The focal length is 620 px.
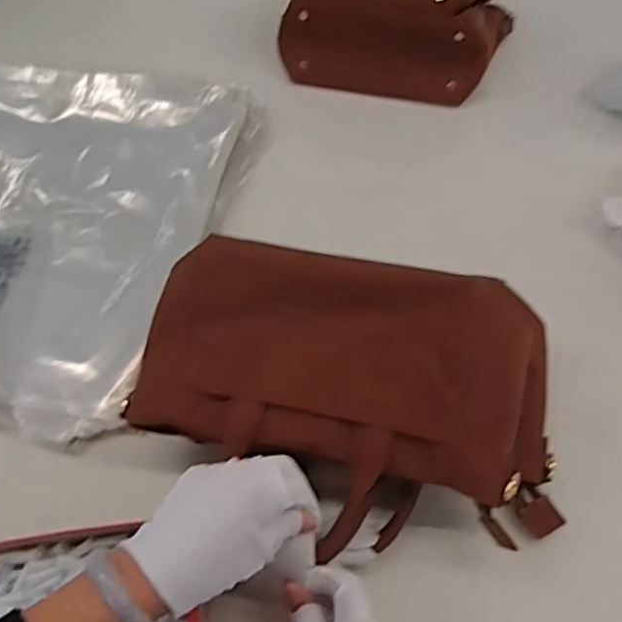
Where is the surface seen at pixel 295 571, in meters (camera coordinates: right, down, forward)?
(-0.011, 0.187, 0.448)

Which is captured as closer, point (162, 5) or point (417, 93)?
point (417, 93)

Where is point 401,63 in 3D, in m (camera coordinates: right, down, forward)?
(0.113, -0.310, 0.779)

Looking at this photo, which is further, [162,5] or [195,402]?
[162,5]

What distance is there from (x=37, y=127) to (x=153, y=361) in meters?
0.467

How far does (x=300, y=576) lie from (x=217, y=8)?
3.137 feet

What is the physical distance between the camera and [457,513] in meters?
0.508

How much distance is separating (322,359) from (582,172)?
1.415ft

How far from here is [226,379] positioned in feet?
1.659

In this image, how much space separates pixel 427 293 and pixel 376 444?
12.2 cm

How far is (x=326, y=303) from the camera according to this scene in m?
0.507

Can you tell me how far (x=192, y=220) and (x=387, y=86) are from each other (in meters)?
0.315

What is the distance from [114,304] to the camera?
645 millimetres

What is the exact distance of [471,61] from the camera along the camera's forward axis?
2.503ft

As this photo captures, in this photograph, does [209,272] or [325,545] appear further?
[209,272]

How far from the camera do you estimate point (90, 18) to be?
1042 mm

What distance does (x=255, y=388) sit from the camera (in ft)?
1.643

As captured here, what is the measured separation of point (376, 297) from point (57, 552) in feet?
1.049

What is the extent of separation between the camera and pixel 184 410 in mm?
503

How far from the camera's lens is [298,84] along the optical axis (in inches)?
33.06

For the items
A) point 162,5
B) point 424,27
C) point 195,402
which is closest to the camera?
point 195,402

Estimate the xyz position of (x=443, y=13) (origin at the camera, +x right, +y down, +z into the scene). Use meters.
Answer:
(0.158, -0.354, 0.739)

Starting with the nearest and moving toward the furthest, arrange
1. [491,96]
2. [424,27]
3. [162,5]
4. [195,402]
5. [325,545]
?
[325,545] < [195,402] < [424,27] < [491,96] < [162,5]
